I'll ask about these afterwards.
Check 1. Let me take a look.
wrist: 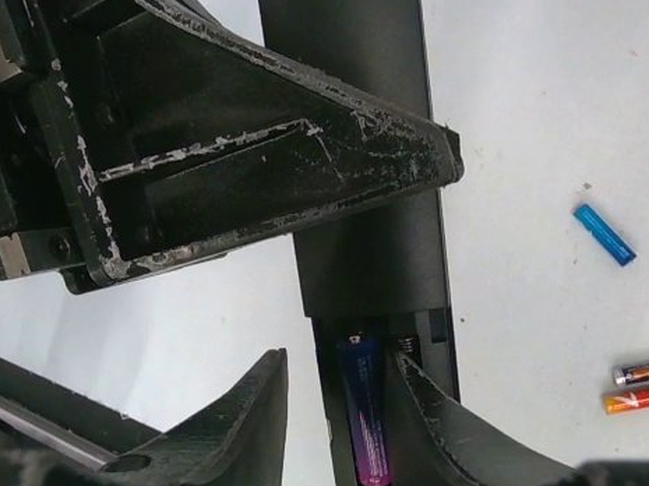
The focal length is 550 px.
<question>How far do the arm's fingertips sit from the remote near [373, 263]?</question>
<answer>3.1 centimetres</answer>
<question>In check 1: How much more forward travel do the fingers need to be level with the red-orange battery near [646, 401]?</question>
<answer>6.5 centimetres</answer>
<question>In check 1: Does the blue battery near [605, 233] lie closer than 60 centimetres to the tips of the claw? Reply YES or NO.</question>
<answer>YES</answer>
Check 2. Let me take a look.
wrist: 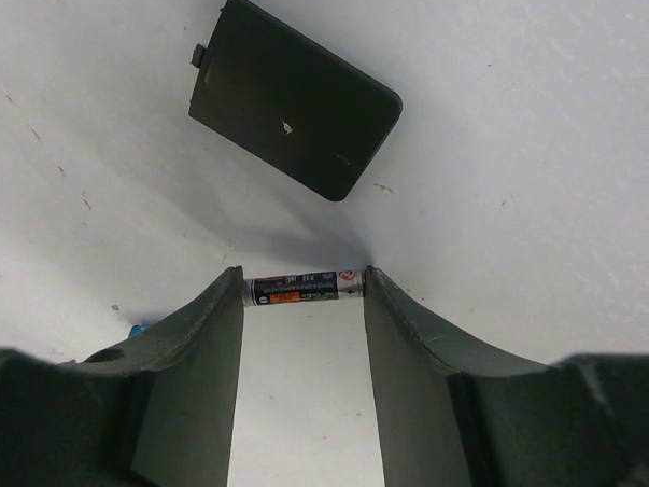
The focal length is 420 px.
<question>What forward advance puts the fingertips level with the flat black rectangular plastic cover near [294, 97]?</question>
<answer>2.3 centimetres</answer>
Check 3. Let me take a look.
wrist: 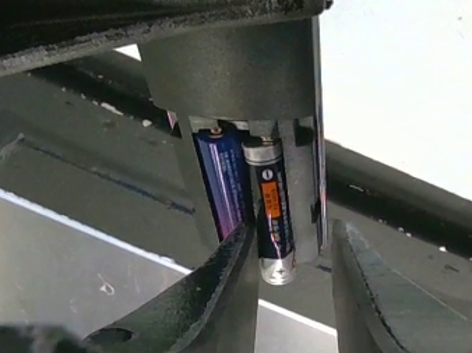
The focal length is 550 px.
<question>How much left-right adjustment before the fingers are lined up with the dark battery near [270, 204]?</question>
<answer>Left by 0.6 centimetres</answer>
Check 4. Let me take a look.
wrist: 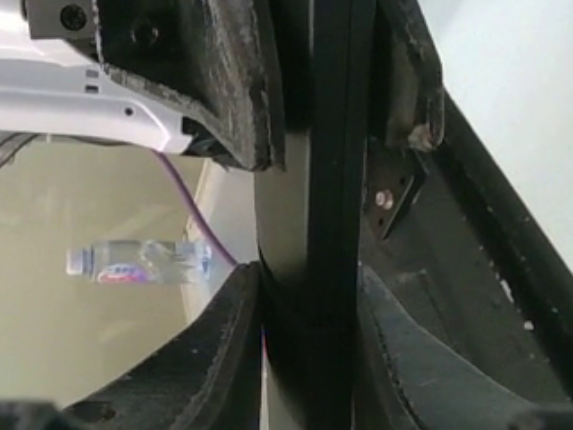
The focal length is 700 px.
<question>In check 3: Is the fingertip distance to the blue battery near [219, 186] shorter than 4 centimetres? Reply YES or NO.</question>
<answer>YES</answer>
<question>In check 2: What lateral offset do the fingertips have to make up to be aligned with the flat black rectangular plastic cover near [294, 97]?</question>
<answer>Left by 0.3 centimetres</answer>
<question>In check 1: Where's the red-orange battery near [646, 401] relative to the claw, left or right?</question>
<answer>Right</answer>
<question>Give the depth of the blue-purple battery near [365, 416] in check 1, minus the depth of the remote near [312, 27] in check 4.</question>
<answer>5.3 centimetres</answer>
